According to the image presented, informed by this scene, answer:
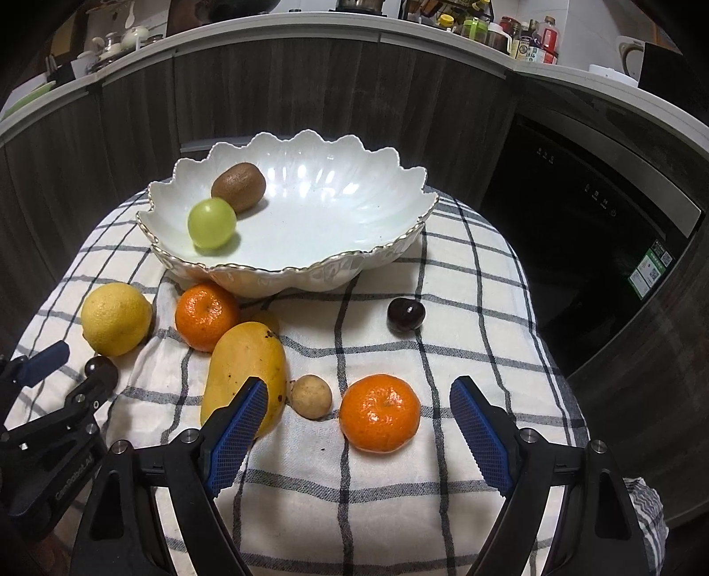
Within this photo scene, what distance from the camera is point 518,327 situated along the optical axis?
9.06 inches

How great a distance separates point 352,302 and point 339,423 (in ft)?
0.342

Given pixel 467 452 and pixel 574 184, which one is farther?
pixel 574 184

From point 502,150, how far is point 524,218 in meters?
0.241

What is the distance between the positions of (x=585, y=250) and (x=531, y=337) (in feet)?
1.019

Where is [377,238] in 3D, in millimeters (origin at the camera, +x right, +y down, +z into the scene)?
(19, -67, 264)

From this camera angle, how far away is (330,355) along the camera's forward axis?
7.46 inches

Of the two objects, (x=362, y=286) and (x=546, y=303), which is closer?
(x=362, y=286)

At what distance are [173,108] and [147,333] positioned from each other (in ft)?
2.701

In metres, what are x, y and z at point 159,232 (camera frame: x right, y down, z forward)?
(-0.173, -0.063, 0.185)

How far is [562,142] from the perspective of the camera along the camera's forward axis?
375 millimetres

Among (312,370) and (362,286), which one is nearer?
(312,370)

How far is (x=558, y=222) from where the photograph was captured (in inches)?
17.09

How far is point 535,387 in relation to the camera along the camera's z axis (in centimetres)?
18.7

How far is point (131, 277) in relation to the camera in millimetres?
206

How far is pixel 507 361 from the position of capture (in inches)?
7.98

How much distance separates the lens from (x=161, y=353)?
6.48 inches

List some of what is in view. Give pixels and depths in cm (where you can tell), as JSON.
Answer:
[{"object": "small tan fruit", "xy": [311, 395], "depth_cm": 14.7}, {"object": "dark appliance", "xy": [576, 212], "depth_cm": 37.5}, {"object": "counter", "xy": [473, 47]}, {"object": "mango", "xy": [243, 372]}, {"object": "white scalloped bowl", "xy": [380, 252], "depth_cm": 18.2}, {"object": "cloth", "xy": [465, 275], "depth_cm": 26.8}]
